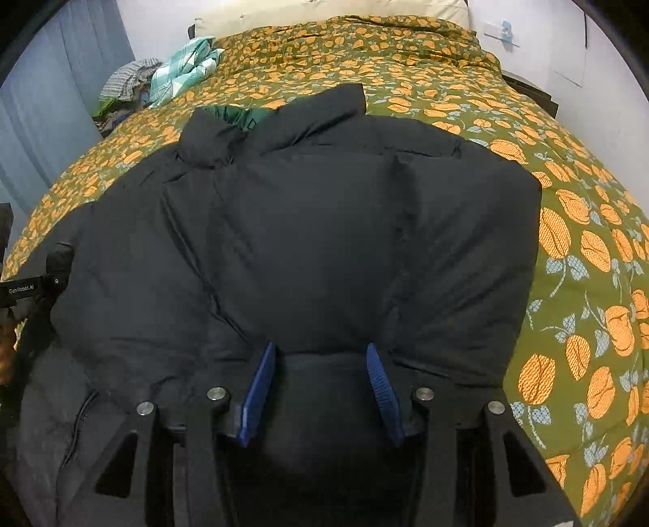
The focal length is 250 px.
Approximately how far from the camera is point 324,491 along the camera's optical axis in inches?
2.73

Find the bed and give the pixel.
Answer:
(568,251)

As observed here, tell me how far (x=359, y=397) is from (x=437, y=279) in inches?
2.55

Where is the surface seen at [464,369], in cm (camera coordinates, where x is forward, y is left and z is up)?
(9.6, -6.6, -4.2)

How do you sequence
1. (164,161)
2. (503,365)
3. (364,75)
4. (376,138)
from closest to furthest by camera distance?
1. (503,365)
2. (376,138)
3. (164,161)
4. (364,75)

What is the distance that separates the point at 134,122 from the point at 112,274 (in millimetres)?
1150

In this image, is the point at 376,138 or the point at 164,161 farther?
the point at 164,161

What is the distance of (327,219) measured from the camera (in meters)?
0.127

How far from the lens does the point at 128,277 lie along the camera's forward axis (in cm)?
13.5

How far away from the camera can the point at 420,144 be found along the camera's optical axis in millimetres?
163

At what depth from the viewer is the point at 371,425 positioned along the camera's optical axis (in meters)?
0.088

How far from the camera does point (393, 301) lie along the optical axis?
11.4cm

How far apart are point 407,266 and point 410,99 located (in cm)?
36.0

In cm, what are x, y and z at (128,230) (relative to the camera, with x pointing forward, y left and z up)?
(16.0, 16.0, 4.0)

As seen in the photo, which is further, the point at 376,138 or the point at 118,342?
the point at 376,138

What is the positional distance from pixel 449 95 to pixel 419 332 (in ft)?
1.513

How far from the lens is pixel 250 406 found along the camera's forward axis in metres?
0.068

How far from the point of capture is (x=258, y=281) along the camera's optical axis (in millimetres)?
121
